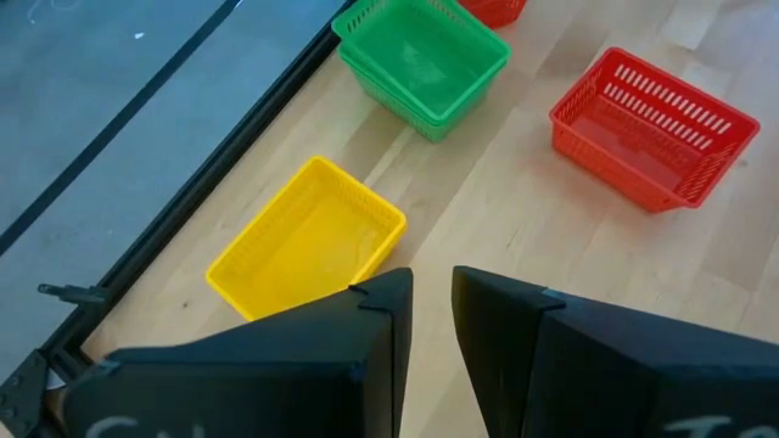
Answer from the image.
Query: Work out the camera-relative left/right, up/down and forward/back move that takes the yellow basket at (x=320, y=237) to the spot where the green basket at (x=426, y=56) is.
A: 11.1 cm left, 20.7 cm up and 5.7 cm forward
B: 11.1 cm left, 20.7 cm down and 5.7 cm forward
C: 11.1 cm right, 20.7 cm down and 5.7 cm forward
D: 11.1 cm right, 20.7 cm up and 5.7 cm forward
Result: D
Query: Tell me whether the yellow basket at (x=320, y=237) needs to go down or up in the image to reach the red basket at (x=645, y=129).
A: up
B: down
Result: A
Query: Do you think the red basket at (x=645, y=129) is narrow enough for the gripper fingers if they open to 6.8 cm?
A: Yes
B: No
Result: B
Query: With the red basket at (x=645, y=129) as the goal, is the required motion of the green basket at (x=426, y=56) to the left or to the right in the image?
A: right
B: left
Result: A
